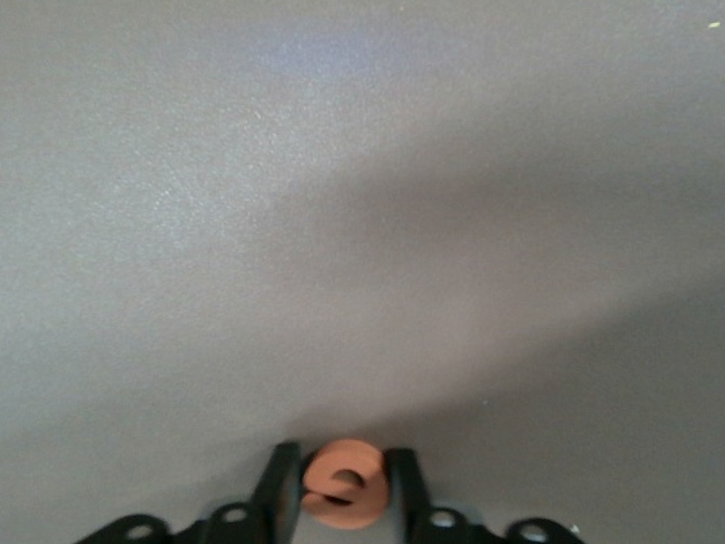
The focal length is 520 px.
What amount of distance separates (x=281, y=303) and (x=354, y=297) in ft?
0.069

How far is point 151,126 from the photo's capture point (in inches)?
5.70

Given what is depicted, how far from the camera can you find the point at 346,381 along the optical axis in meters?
0.151

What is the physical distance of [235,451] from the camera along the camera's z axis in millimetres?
159

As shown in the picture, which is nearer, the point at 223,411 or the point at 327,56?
the point at 327,56

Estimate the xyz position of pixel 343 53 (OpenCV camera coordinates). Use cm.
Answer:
(-0.5, -5.6, 13.6)

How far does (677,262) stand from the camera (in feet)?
0.444

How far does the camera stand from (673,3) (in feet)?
0.411

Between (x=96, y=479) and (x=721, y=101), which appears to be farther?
(x=96, y=479)

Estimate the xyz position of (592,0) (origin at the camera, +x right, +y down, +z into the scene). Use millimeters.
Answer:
(56, -67, 127)

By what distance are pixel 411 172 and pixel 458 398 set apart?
65 mm

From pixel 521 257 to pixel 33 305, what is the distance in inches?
5.63

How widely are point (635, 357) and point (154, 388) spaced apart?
140mm

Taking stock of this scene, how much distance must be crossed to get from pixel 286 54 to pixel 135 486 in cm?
13.8

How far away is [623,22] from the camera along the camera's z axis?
12.7 centimetres

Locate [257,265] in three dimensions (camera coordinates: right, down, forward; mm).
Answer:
(-29, -2, 148)

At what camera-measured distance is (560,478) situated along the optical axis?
0.490ft

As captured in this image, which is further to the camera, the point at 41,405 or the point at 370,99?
the point at 41,405

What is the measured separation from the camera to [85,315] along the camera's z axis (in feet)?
0.514

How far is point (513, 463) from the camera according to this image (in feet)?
0.492

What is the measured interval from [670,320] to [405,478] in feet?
0.274
